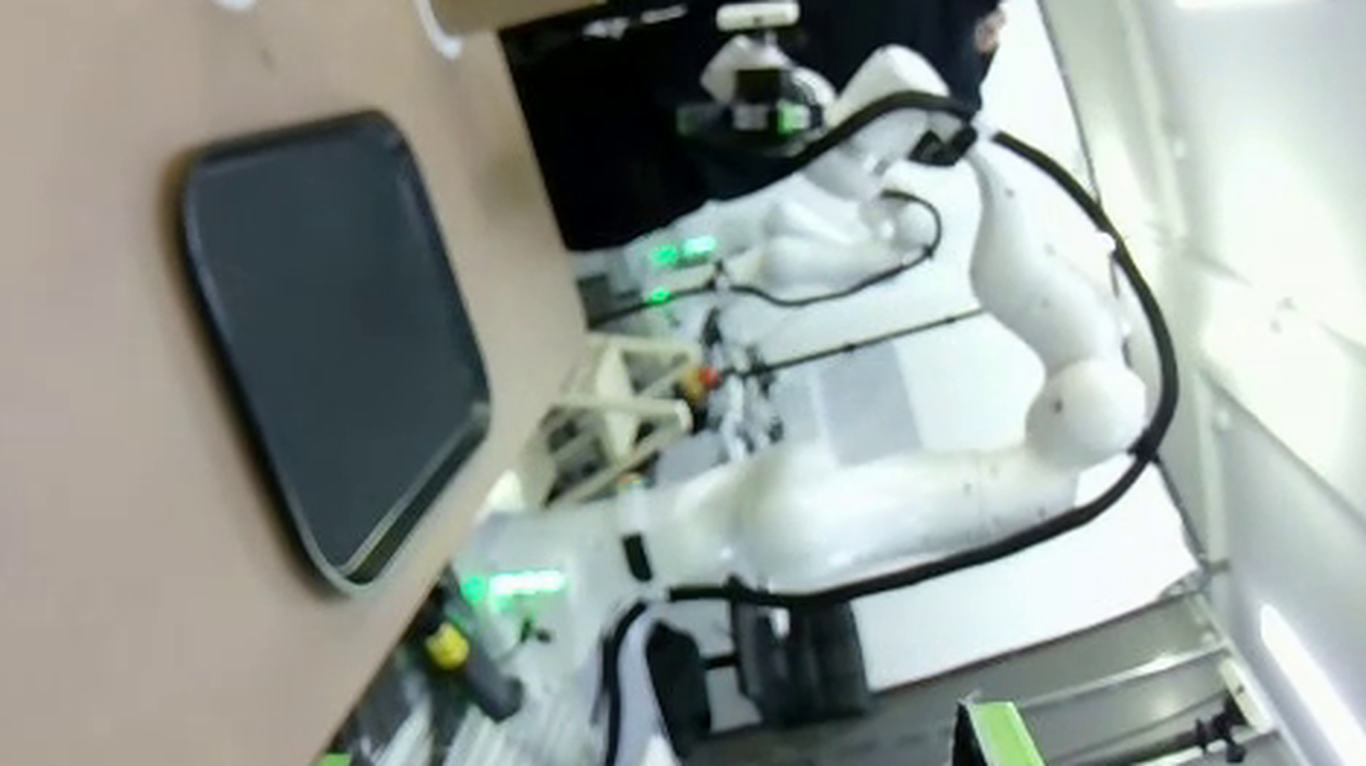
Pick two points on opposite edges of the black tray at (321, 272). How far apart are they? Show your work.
Actual size ≈ 26.5 cm
Opposite edges: (273, 132), (409, 532)
Size in the image = √((409 - 273)² + (532 - 132)²) = 422 px
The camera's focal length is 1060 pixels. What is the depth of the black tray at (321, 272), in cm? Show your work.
Distance = focal length × actual size / size in the image = 1060 × 26.5 / 422 = 66.6 cm
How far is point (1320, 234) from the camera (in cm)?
270.4
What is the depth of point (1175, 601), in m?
4.156
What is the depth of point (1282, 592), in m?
3.457
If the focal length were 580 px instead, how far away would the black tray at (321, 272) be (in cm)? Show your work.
Distance = focal length × actual size / size in the image = 580 × 26.5 / 422 = 36.4 cm
